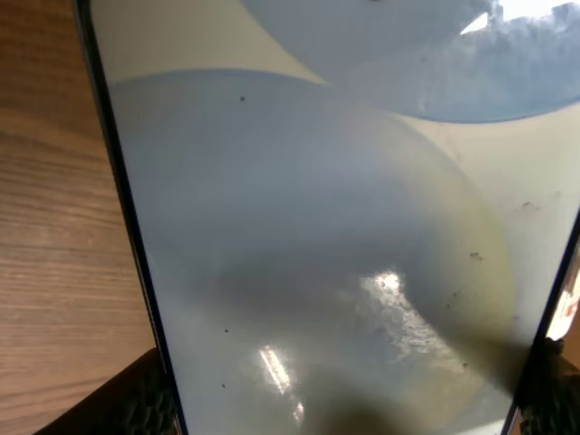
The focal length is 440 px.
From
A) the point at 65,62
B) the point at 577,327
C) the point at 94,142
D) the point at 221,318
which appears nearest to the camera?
the point at 221,318

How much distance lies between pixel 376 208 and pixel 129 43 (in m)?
0.044

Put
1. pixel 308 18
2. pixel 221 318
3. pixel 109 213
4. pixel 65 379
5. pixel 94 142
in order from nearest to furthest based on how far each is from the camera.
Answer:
pixel 308 18
pixel 221 318
pixel 94 142
pixel 109 213
pixel 65 379

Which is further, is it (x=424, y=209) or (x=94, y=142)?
(x=94, y=142)

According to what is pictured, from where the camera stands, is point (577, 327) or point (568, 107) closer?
point (568, 107)

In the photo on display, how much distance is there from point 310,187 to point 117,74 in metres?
0.033

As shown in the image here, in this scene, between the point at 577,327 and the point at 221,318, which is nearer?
the point at 221,318

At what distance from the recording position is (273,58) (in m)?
0.063

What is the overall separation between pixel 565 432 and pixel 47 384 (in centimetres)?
31.7

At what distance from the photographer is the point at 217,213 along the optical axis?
0.246 feet

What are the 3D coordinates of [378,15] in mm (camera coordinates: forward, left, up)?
(59, -12, 28)

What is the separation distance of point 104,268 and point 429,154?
25.7cm

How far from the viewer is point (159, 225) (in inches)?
3.01

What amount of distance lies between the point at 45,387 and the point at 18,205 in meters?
0.131

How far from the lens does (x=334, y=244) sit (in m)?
0.077

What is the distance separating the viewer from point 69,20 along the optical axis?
22.0 centimetres

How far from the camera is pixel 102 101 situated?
0.068m

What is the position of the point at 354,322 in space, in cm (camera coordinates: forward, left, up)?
(8.4, -1.3, -2.0)

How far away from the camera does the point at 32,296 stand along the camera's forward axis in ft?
0.893

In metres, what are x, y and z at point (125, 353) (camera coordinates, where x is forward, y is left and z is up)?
(0.314, 0.113, -0.094)

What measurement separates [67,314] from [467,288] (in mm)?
272

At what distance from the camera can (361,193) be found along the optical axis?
0.236 ft

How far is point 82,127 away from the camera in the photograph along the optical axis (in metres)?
0.242
